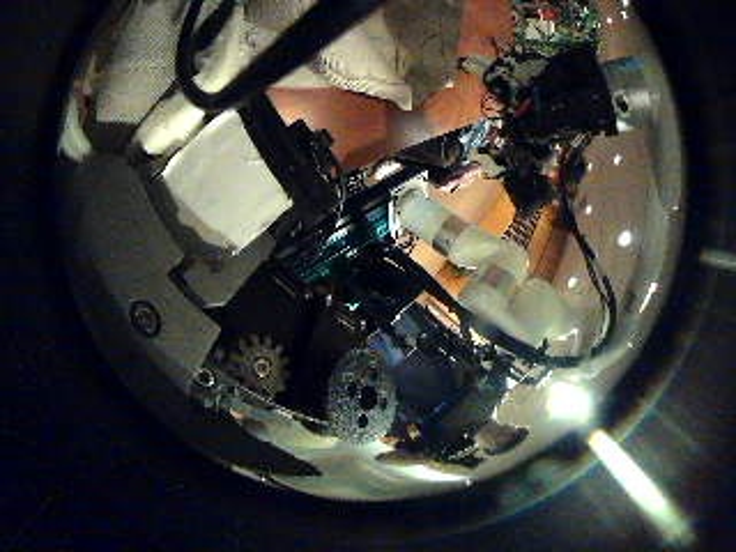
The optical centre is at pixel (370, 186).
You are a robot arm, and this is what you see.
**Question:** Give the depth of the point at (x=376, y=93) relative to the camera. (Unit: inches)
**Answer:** 8 in.

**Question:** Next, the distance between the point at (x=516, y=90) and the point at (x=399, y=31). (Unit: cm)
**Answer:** 15 cm.

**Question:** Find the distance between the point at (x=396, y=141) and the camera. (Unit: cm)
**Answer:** 26 cm.

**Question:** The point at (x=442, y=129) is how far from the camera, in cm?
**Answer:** 33 cm.

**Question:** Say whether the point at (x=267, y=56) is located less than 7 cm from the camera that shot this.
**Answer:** No.

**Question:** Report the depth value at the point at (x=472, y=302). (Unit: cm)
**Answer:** 23 cm.

